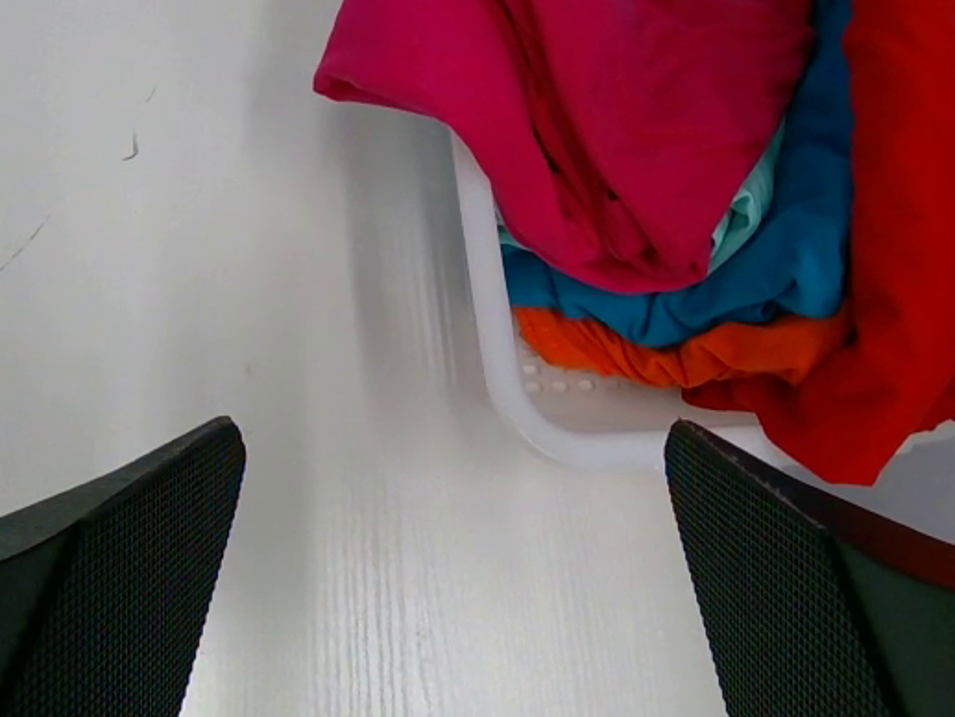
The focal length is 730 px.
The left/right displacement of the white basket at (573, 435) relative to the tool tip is 4.2 cm to the right.
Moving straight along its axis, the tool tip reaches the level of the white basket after 6.3 cm.
